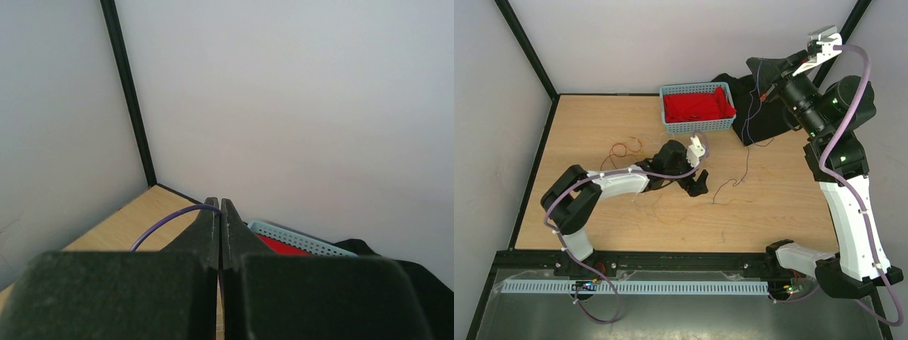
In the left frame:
closer one (the surface at (157,145), the surface at (161,12))	The surface at (161,12)
depth of the surface at (118,29)	32.1 inches
the surface at (349,221) depth	27.2 inches
the surface at (31,33) observed depth	26.7 inches
the surface at (339,140) depth estimate	23.3 inches
range to the surface at (237,77)	25.9 inches
